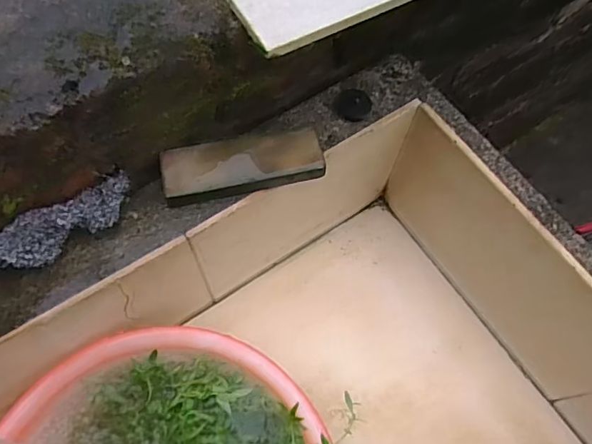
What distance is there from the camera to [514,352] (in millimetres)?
609

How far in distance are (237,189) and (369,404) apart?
1.034 ft

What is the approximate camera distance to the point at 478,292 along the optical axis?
60.9cm

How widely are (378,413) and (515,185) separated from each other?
30.5 cm

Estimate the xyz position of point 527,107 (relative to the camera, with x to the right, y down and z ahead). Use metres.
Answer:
(0.519, -0.257, 1.131)

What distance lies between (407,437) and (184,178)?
0.39 meters

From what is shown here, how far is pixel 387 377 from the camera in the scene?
0.61 metres

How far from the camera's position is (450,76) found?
0.73m

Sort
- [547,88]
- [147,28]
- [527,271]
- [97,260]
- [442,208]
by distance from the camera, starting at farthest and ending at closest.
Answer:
[547,88]
[442,208]
[527,271]
[97,260]
[147,28]

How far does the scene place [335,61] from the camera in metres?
0.52

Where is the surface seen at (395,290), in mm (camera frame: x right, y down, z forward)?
(128, 88, 645)

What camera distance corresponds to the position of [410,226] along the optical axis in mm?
659

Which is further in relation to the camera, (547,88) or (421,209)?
(547,88)

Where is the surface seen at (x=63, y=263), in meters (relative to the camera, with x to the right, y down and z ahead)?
(-0.202, 0.036, 0.435)

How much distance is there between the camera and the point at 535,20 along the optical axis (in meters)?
0.76

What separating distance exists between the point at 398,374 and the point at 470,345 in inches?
3.84

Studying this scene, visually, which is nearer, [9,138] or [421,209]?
[9,138]

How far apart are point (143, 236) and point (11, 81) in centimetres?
16.0

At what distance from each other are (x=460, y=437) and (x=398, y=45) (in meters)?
0.45

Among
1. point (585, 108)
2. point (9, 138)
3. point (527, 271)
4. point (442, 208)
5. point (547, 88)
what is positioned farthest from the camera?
point (585, 108)

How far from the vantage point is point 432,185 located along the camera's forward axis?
23.31 inches

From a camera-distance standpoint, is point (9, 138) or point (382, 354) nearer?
point (9, 138)

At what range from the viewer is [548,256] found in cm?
48.2
